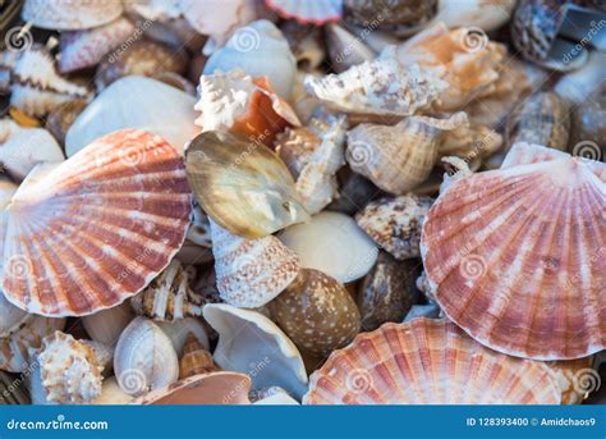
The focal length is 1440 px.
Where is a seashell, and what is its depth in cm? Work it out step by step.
Location: (428, 370)
Edge pixels: (321, 367), (554, 380)
Apparent size = sqrt((554 - 321)^2 + (380 - 367)^2) = 233 px
Real size ≈ 9.0 cm
Depth = focal length * real size / apparent size = 1440 * 9.0 / 233 = 55.6 cm
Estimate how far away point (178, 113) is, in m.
0.617
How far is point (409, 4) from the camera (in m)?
0.626
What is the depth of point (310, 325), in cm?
57.0
